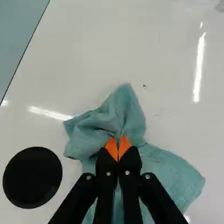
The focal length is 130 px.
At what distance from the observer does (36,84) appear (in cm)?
25.6

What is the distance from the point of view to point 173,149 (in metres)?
0.218

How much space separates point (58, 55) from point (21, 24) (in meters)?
1.431

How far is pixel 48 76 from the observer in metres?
0.262

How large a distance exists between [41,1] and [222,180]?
190.3 centimetres

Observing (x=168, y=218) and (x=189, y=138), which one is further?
(x=189, y=138)

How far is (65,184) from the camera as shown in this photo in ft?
0.661

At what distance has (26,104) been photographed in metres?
0.244

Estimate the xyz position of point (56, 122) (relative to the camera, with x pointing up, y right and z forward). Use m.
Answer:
(-0.018, -0.096, 0.233)

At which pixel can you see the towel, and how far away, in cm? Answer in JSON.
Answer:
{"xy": [170, 172], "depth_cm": 19.4}

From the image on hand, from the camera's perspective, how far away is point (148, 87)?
10.07 inches

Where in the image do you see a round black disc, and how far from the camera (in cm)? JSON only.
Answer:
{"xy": [32, 177], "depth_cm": 20.3}

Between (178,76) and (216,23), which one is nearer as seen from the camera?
(178,76)

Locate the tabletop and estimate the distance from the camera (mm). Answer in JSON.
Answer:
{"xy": [100, 43], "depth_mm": 288}

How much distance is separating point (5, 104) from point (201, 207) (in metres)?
0.371

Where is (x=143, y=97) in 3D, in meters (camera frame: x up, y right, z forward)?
(0.027, 0.059, 0.249)

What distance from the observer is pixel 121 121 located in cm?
21.1

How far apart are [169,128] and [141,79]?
108mm

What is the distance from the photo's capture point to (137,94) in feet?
0.823

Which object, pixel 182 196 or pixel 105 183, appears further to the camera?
pixel 182 196
